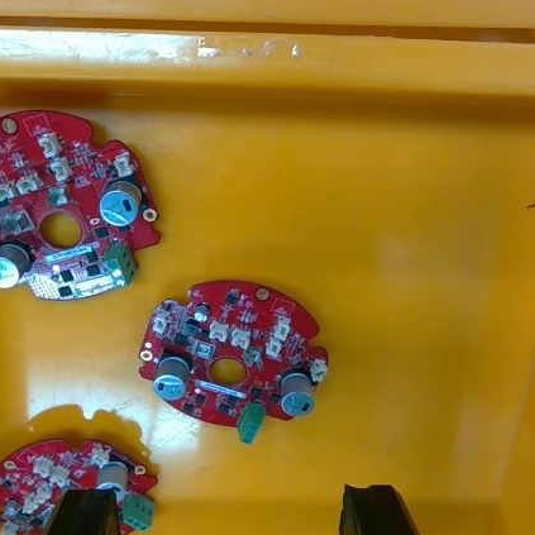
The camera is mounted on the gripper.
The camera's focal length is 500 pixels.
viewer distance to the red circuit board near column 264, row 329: 9 in
